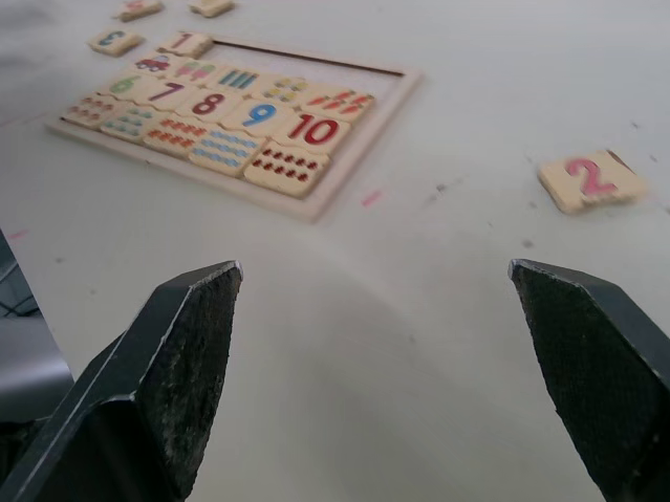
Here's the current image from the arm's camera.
Which sits in front relative to the camera, the point at (x=219, y=369) or the point at (x=361, y=401)?
A: the point at (x=219, y=369)
B: the point at (x=361, y=401)
A
Please identify which of the point at (x=423, y=383) and the point at (x=337, y=152) is nearest the camera.
A: the point at (x=423, y=383)
B: the point at (x=337, y=152)
A
Which sits closer to the camera, the point at (x=164, y=359) or the point at (x=155, y=199), in this frame?
A: the point at (x=164, y=359)
B: the point at (x=155, y=199)
A
